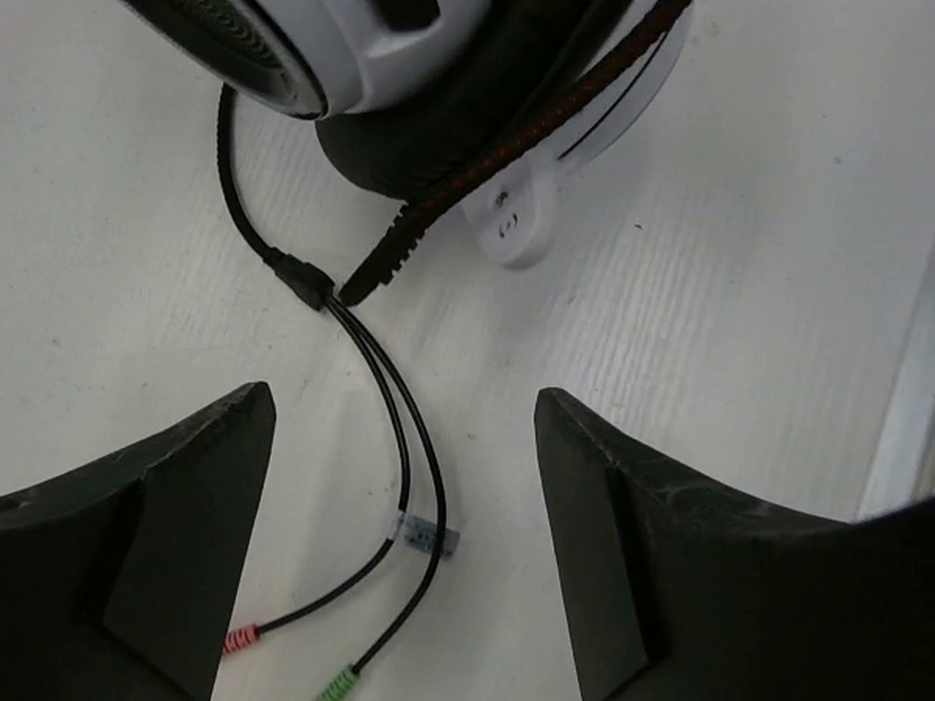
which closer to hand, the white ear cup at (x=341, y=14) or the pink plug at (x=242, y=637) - The white ear cup
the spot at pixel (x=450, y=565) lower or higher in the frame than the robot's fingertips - Lower
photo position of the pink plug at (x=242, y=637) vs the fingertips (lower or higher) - Lower
